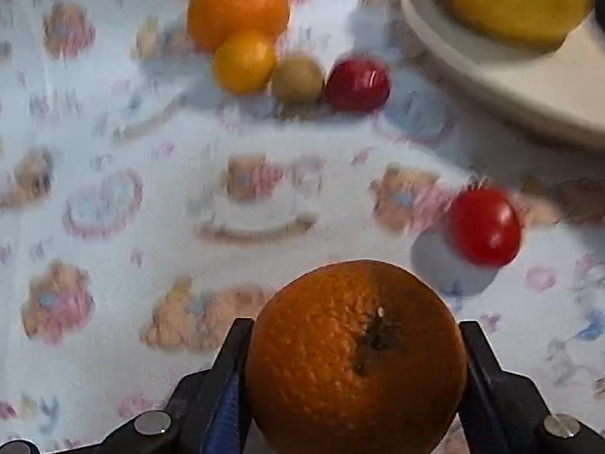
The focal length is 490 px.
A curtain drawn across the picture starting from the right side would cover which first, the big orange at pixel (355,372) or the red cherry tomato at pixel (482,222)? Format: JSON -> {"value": "the red cherry tomato"}
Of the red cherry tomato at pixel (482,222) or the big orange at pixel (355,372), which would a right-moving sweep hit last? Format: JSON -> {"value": "the red cherry tomato"}
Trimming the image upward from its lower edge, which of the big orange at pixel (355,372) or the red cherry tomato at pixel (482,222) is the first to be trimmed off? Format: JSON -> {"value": "the big orange"}
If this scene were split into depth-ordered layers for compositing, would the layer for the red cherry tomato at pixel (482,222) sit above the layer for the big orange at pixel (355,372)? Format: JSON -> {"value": "no"}
